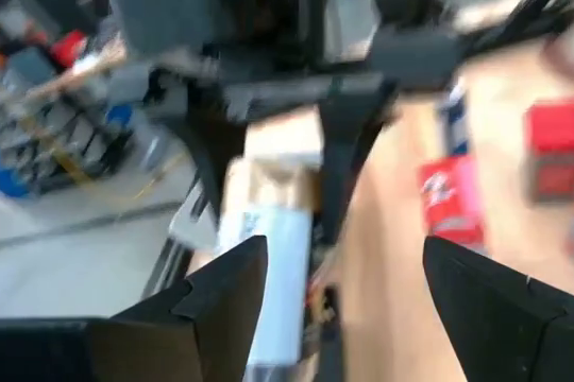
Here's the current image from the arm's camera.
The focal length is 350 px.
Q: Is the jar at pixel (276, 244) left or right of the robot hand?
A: left
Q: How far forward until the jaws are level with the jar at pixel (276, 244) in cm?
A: 4.5 cm.
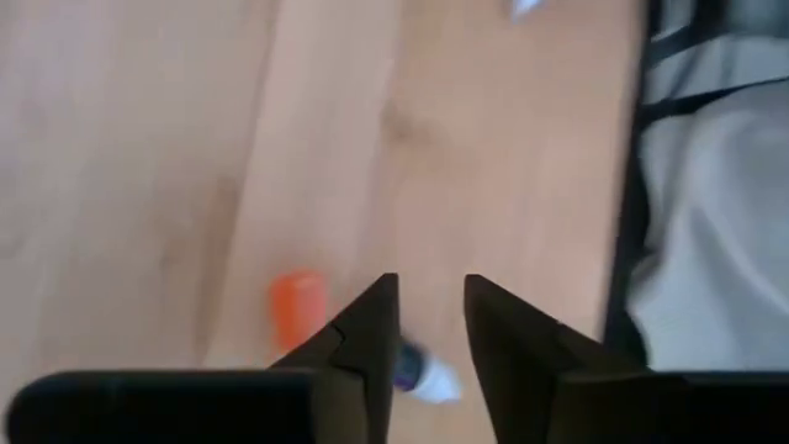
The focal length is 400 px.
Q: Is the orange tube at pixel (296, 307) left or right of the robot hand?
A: left
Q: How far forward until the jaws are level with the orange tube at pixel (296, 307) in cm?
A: 2.9 cm.
